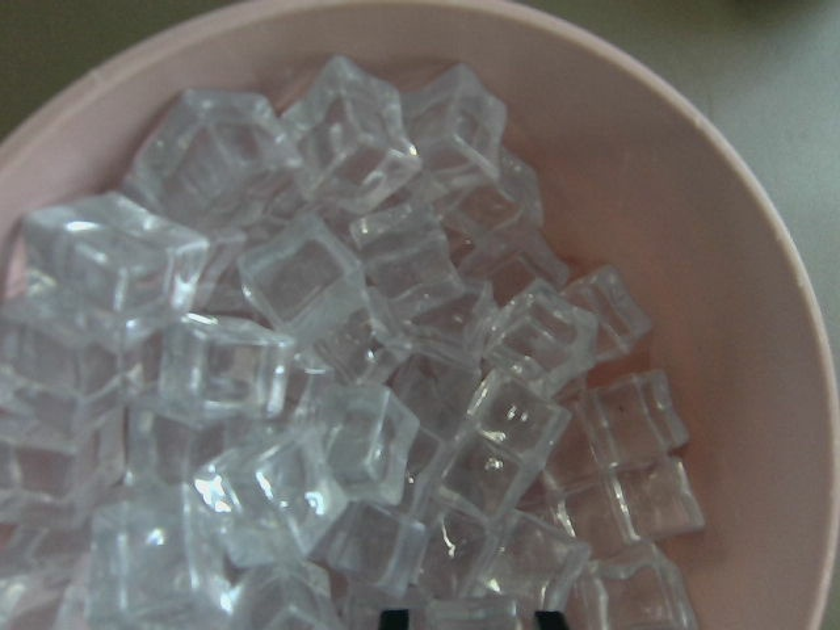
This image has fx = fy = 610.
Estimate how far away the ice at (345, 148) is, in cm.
13.7
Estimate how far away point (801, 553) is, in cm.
15.4
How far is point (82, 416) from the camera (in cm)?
12.3
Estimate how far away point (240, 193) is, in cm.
13.0
